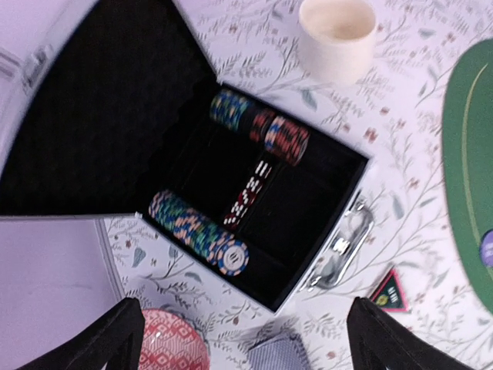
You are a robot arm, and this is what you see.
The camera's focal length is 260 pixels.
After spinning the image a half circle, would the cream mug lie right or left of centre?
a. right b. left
b
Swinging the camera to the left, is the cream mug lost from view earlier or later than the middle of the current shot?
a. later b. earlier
b
